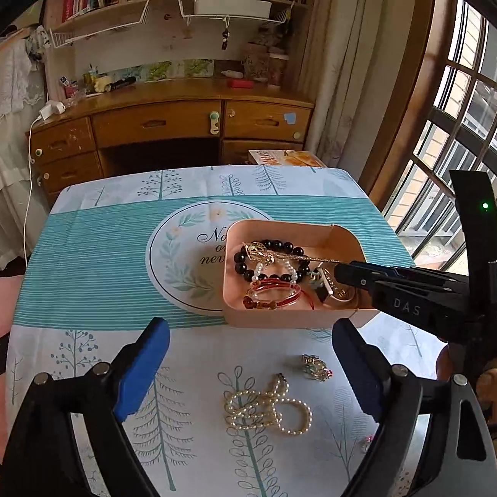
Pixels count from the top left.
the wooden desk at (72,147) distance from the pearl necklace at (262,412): 102 centimeters
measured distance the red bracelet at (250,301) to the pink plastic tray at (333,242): 16 centimeters
